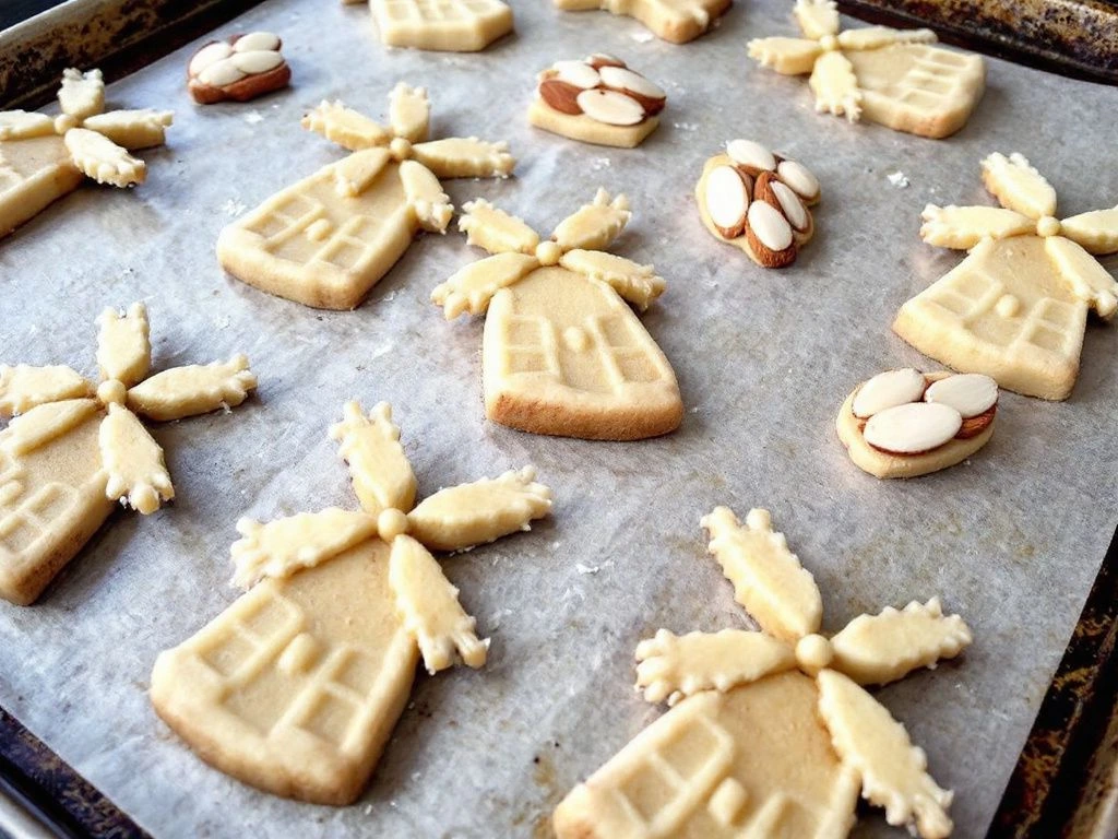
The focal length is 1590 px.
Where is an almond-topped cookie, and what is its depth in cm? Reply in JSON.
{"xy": [917, 421], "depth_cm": 37.9}
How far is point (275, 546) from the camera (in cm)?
35.0
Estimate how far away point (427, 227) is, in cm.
44.5
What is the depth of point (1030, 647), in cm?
35.2
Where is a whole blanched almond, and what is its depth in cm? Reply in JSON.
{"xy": [913, 427], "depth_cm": 37.8}
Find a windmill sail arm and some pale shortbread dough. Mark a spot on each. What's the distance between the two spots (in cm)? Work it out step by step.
Windmill sail arm: at (706, 662), depth ≈ 33.5 cm
Pale shortbread dough: at (335, 621), depth ≈ 34.3 cm
Gap in the image plane ≈ 8.0 cm
Depth gap = 34.3 − 33.5 = 0.8 cm
Straight-line distance = √(gap in the image plane² + depth gap²) = √(8.0² + 0.8²) = 8.0 cm
